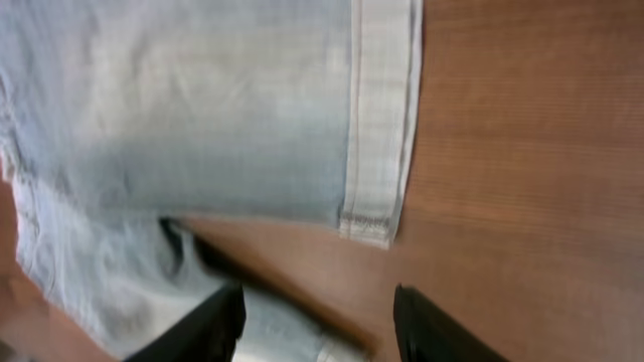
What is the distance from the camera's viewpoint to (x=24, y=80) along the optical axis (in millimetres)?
364

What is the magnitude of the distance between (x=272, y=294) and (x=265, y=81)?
17.5 centimetres

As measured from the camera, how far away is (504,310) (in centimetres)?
19.5

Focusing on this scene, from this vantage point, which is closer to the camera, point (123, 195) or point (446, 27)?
point (446, 27)

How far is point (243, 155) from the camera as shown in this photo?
252 millimetres

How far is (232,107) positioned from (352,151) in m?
0.099

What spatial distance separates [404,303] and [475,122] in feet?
0.410

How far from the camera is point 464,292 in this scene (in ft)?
0.665

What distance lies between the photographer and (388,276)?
0.734 ft

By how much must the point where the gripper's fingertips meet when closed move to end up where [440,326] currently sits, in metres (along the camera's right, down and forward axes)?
(0.025, -0.005, -0.028)

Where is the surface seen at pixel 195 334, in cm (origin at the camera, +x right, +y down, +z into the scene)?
(-2.4, 3.0, 6.2)

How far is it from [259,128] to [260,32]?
6.4 centimetres

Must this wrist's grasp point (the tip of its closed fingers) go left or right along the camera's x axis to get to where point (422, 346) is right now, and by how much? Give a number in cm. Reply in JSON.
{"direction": "right", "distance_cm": 2.3}

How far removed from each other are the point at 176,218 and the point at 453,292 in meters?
0.246

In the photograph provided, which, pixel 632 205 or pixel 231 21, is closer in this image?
pixel 632 205

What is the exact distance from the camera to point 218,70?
9.47 inches

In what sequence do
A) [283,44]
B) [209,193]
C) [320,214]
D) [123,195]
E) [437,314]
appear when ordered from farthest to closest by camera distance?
[123,195] → [209,193] → [320,214] → [283,44] → [437,314]

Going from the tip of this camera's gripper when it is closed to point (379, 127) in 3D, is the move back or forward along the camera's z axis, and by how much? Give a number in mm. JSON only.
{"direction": "forward", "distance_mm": 103}

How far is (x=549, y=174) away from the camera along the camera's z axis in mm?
166

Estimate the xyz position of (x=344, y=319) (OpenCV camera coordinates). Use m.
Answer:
(0.020, 0.108, 0.251)

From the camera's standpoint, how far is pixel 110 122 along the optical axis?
1.034 ft

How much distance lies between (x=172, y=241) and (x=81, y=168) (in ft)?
0.483

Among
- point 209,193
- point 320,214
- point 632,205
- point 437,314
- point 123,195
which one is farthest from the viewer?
point 123,195

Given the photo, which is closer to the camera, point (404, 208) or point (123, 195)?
point (404, 208)

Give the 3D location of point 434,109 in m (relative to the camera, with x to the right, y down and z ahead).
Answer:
(0.064, -0.040, 0.182)

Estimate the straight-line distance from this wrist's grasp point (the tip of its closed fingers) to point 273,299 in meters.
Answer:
0.202

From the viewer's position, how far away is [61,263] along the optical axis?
44.9 cm
